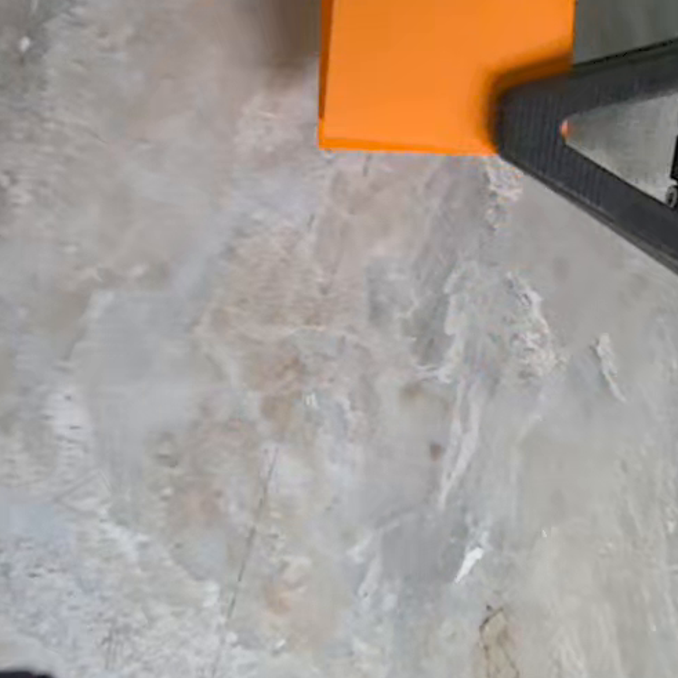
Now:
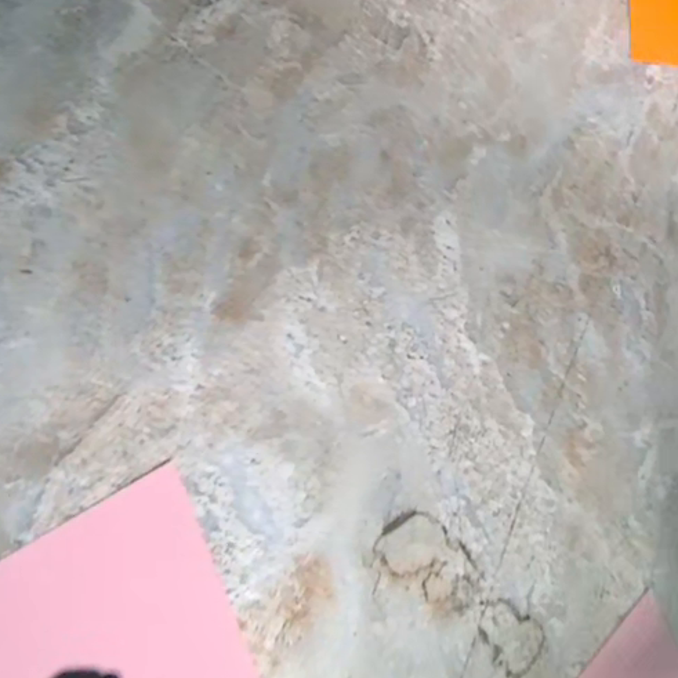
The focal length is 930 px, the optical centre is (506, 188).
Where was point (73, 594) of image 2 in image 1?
out of view
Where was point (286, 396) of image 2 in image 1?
out of view
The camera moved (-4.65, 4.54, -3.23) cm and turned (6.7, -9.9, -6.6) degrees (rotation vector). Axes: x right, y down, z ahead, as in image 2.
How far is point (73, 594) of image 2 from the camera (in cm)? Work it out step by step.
In image 1: out of view, so can't triangulate
Depth by eye ≈ 17.4 cm
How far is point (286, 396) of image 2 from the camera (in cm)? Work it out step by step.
In image 1: out of view, so can't triangulate
Depth by eye ≈ 19.9 cm
